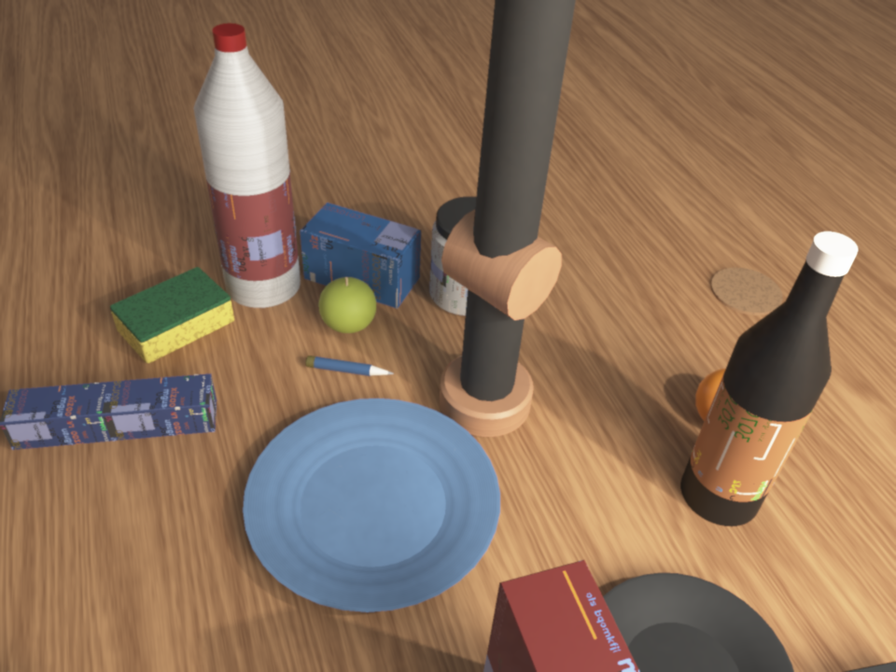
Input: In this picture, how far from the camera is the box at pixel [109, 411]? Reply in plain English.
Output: Approximately 78.3cm.
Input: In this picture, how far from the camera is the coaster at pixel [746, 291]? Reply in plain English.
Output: Approximately 101.8cm.
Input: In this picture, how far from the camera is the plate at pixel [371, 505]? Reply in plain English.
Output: Approximately 76.4cm.
